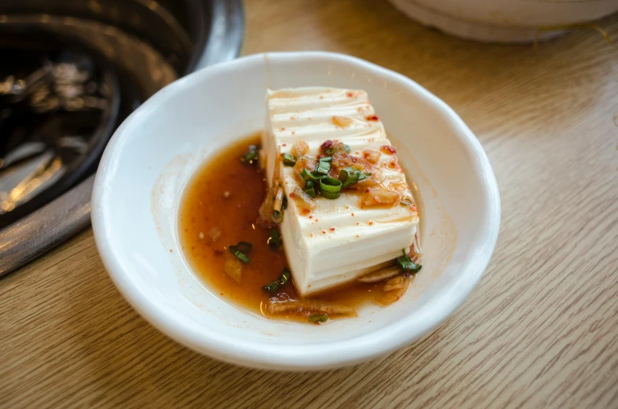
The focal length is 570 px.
> Of the surface at x=597, y=101 and the surface at x=512, y=281, which sits deeper in the scene?
the surface at x=597, y=101
> From the camera, how far is the silken tofu slice?
17.9 centimetres
> If I'm looking through this camera, how far away is the surface at x=538, y=137?
23.4 centimetres
> Depth reading at the surface at x=526, y=78?
26.2 centimetres
> Between the surface at x=597, y=101 and the silken tofu slice near x=345, y=216, how far is it?
14.4 centimetres
